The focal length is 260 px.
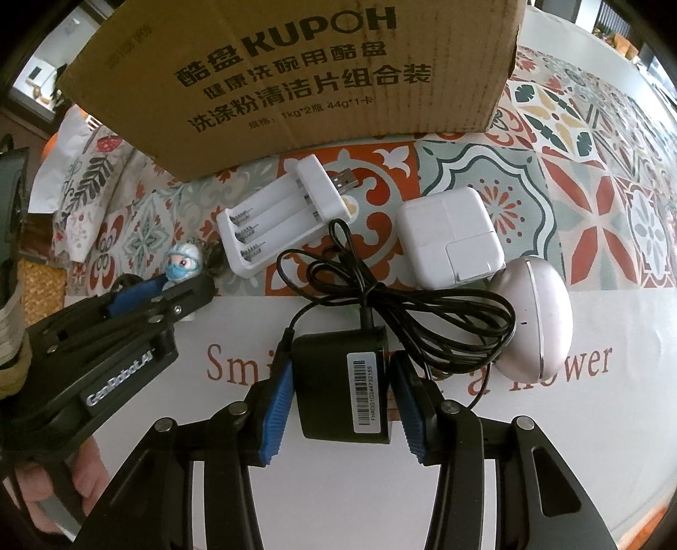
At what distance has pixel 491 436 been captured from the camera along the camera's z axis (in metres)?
0.063

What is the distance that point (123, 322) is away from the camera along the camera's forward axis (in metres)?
0.081

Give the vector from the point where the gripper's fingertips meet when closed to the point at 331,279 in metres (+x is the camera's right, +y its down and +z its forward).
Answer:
(-0.007, -0.043, 0.011)

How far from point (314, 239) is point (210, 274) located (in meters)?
0.074

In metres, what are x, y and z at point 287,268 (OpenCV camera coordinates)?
(-0.032, -0.013, 0.149)

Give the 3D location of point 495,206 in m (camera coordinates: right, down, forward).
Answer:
(0.091, -0.050, 0.130)

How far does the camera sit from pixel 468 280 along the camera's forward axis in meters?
0.104

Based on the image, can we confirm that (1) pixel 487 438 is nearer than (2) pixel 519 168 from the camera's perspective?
Yes

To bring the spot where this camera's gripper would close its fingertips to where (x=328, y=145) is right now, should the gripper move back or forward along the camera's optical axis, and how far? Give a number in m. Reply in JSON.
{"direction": "forward", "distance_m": 0.026}

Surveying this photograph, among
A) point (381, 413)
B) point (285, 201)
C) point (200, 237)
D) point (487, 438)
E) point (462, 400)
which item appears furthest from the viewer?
point (200, 237)

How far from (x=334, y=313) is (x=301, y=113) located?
0.114m

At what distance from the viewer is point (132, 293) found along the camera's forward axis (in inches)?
4.93

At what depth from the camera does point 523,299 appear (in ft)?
0.315

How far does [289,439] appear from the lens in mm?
136

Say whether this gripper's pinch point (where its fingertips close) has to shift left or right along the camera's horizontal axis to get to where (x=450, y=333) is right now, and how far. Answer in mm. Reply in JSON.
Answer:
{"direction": "right", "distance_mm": 55}

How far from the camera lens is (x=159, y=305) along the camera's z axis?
9.9 centimetres

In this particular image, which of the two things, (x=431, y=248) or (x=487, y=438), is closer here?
(x=487, y=438)

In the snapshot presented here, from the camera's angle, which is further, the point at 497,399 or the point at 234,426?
the point at 497,399

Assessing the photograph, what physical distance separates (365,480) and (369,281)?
0.380 ft

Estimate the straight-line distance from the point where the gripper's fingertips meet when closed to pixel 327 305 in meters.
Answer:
0.031

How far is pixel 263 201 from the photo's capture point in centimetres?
15.0

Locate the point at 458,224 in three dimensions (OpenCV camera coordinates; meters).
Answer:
(0.051, -0.030, 0.105)

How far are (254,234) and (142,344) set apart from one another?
0.096 meters

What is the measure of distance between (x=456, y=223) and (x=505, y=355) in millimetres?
63

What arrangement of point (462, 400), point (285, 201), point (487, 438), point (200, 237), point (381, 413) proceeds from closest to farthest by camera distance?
point (487, 438)
point (381, 413)
point (462, 400)
point (285, 201)
point (200, 237)

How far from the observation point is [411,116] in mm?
123

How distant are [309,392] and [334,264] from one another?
0.063 m
